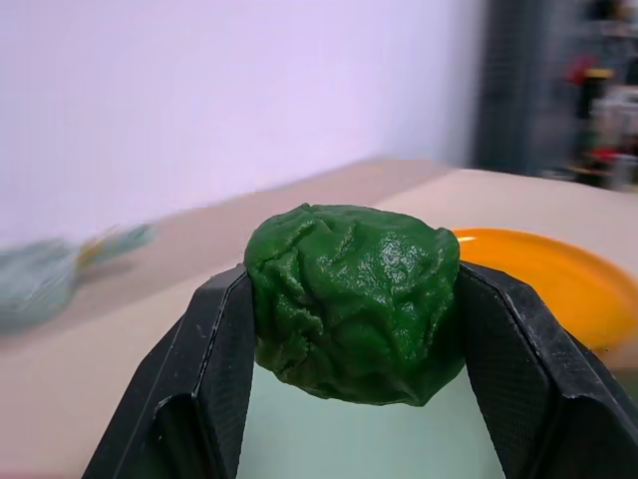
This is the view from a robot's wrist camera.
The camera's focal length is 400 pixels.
Operator: Tell me which of the ball at [354, 300] and point [558, 267] sits nearer to the lens.
Robot: ball at [354, 300]
Operator: Which of these is closer to the viewer: point [445, 238] or point [0, 316]?
Robot: point [445, 238]
Operator: I want the one farther from the camera, point [349, 170] or point [515, 314].
Robot: point [349, 170]
Operator: Tell me the distance from the camera to point [508, 455]. (Unit: centimetres) Leave out the unit.
Robot: 6.9
Operator: Next, the distance between the ball at [354, 300] and point [558, 267]. (Unit: centimetres) Leave out the unit.
Robot: 35.4
Operator: I want to know how far point [377, 278] is from the camera. (Unit: centimetres) Leave out the unit.
Robot: 8.4
Operator: Calculate the distance from point [515, 314] to point [377, 278]. (Unit: centimetres) Leave out the unit.
Robot: 2.7
Operator: Straight-line distance, point [0, 316] to point [508, 455] in centimetres? Leave out the unit.
Robot: 37.8
